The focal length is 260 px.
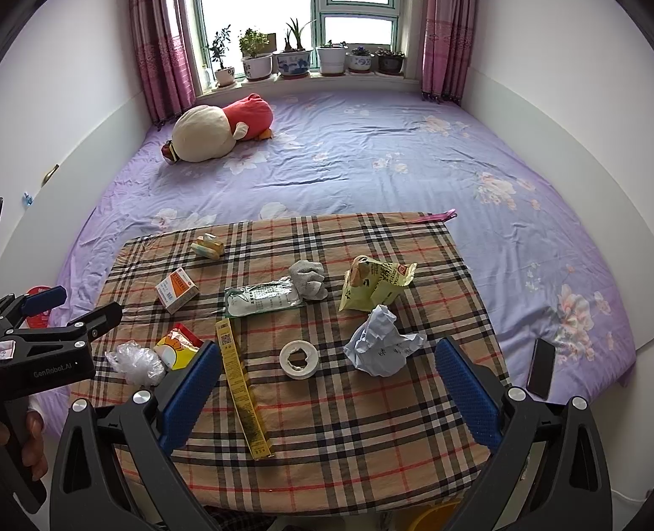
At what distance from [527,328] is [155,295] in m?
0.79

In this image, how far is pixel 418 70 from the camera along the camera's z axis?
133.1 cm

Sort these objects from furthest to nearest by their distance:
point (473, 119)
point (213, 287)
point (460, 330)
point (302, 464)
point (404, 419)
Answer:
point (473, 119)
point (213, 287)
point (460, 330)
point (404, 419)
point (302, 464)

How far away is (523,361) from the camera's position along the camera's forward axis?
0.46 metres

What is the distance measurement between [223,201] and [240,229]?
510 millimetres

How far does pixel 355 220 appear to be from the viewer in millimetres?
394

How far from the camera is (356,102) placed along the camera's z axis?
1358 millimetres

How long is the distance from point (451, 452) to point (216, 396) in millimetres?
242

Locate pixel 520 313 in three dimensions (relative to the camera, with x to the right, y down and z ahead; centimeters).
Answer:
(49.9, 12.4, 53.1)

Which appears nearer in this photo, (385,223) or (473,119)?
(385,223)

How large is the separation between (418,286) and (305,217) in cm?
20.0

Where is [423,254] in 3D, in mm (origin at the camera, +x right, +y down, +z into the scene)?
(133, -15, 344)

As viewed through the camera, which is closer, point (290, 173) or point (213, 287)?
point (213, 287)

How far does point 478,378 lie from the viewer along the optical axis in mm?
76

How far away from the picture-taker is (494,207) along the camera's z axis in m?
0.79

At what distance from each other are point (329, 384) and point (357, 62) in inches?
71.09

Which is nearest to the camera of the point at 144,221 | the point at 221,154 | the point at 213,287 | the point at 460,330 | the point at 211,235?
the point at 460,330

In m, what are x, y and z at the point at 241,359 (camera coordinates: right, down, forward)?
(-0.091, 0.099, 0.254)

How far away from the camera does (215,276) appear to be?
1.086 feet

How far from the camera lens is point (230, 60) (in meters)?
1.24

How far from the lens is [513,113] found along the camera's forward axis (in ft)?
3.11

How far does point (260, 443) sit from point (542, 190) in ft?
4.22

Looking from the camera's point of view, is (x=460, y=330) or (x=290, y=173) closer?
(x=460, y=330)
